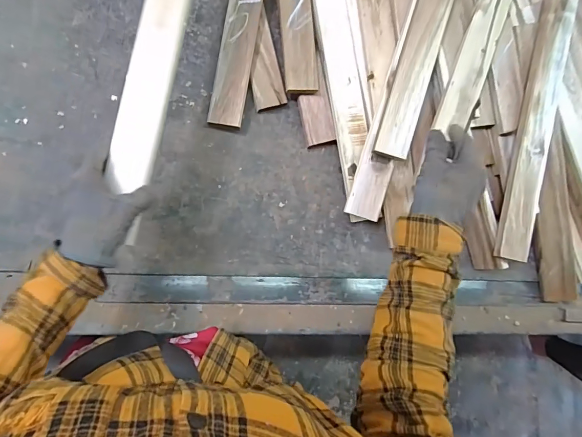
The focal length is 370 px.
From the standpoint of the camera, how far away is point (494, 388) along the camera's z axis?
1521 millimetres

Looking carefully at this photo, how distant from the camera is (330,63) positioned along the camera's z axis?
57.4 centimetres

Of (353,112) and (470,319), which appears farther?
(470,319)

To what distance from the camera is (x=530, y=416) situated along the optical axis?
1.580 metres

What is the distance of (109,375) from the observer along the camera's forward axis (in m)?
0.358

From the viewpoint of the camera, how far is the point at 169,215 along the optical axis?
0.531 meters

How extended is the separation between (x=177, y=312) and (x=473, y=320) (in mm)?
481

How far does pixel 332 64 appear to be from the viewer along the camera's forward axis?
57.4 cm

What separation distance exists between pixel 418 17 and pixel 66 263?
0.565 m

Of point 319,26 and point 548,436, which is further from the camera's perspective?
point 548,436

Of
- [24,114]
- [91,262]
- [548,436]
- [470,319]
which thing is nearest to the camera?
[91,262]

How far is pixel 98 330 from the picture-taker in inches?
19.56

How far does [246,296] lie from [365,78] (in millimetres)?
383

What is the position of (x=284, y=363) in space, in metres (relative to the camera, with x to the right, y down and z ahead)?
(-0.030, 0.511, 1.325)

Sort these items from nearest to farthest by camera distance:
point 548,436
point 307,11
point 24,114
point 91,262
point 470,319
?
point 91,262, point 24,114, point 307,11, point 470,319, point 548,436

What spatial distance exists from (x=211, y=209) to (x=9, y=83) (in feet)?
1.098

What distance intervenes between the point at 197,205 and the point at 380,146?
285 millimetres

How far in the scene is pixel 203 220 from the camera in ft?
1.778

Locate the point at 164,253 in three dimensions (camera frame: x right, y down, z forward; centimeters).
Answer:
(-18.7, 5.1, 52.6)

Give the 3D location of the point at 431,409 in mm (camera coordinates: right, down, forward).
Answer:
(130, 177, 365)

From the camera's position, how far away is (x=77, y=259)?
1.070 ft

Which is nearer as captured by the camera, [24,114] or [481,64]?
[24,114]

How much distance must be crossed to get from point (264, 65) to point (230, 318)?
1.289 feet
